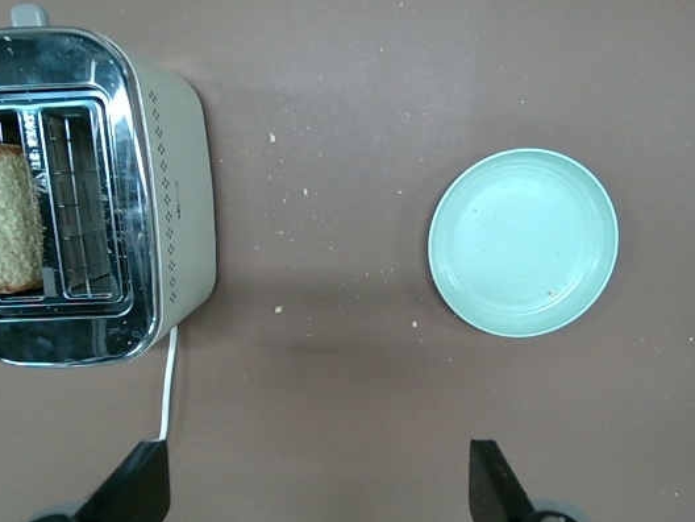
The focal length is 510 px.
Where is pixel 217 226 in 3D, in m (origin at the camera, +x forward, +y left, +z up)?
(0.548, 0.139, 0.037)

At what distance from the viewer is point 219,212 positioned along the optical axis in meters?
0.55

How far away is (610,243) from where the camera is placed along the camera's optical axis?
1.730 feet

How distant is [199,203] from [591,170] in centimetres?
40.3

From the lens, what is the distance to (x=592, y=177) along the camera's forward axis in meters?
0.51

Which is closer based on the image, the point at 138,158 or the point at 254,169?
the point at 138,158

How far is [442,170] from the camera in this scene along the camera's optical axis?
0.54 metres

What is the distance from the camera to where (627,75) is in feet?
1.69

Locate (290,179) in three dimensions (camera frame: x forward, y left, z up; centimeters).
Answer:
(53.9, 6.0, 8.5)

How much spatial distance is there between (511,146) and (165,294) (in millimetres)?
370

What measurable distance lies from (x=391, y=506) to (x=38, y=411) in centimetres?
42.6

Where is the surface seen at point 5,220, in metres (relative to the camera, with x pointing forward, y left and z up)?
(0.363, 0.244, 0.029)

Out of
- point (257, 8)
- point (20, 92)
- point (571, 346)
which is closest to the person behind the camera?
point (20, 92)

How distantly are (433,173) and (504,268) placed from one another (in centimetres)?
12.7

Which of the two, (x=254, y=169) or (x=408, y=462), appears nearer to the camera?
(x=254, y=169)

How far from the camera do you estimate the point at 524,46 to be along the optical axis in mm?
512

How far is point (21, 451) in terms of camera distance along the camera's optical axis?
60.0cm

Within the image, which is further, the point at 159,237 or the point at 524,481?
the point at 524,481

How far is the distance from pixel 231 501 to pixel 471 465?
541mm

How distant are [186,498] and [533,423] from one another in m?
0.42

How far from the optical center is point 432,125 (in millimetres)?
527

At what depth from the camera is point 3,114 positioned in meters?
0.36

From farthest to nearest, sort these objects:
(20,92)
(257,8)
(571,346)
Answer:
(571,346) → (257,8) → (20,92)
